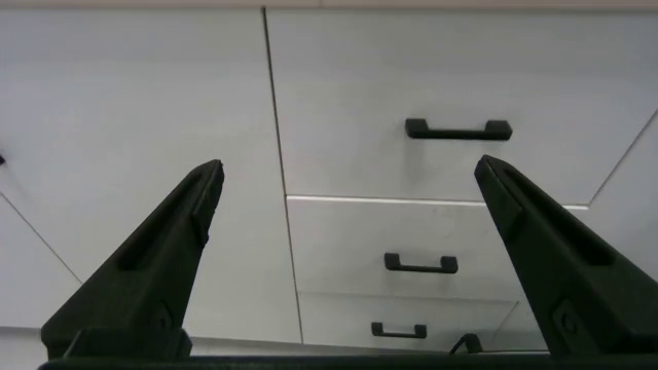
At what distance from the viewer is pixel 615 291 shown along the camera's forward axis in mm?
72

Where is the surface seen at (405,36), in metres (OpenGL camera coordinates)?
(0.065, 0.128, -0.280)

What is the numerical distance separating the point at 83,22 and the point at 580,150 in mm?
481

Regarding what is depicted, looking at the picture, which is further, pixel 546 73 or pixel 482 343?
pixel 482 343

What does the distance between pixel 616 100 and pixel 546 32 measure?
0.107m

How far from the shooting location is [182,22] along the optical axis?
277mm

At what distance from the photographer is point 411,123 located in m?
0.339

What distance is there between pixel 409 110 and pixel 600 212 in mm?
284

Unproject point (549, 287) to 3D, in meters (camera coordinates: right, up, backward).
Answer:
(0.059, -0.026, -0.089)

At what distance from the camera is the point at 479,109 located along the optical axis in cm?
33.1

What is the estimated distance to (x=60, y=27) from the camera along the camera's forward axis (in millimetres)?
284

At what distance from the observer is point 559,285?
0.085 meters

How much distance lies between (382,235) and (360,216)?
0.161 ft

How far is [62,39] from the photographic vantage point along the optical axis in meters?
0.291

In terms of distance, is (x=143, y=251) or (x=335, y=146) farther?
(x=335, y=146)

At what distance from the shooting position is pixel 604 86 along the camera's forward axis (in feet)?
0.993

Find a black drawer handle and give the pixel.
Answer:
[459, 130]
